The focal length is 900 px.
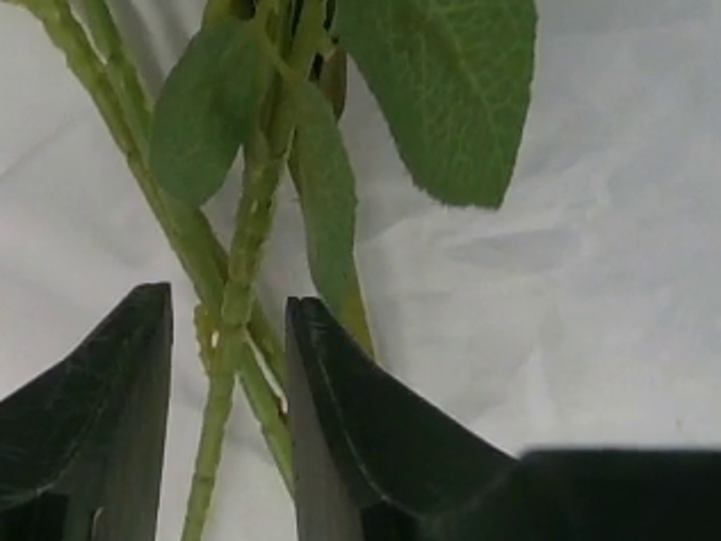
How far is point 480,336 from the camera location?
7.08 inches

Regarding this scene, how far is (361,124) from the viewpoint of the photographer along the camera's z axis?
6.54 inches

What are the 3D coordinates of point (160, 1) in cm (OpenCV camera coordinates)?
(-3.8, -5.1, 16.4)

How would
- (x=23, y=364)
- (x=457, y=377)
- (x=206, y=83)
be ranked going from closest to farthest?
(x=206, y=83)
(x=457, y=377)
(x=23, y=364)

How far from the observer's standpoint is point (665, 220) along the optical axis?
163 mm

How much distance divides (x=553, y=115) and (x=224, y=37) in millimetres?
62

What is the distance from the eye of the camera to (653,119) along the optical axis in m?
0.156

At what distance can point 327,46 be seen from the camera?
13.4cm

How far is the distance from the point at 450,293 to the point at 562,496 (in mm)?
142

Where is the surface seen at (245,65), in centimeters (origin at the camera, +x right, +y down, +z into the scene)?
(-1.7, -3.1, 13.1)

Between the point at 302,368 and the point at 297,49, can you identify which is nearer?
the point at 302,368

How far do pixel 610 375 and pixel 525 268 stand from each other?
26 millimetres

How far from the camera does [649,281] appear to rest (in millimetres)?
168

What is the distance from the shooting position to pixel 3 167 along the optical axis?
189 mm

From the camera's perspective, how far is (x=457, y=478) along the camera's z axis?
0.077 meters

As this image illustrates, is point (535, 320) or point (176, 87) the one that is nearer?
point (176, 87)

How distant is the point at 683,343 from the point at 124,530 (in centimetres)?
11.4

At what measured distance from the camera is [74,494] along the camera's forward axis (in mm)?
68

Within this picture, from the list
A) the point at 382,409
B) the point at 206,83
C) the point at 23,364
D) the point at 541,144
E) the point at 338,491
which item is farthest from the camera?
the point at 23,364

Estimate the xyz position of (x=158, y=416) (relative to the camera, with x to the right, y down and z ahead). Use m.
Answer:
(-0.030, 0.021, 0.130)

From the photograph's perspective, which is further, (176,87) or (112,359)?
(176,87)

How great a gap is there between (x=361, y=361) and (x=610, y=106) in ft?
0.237

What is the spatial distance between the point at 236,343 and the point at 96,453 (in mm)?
94
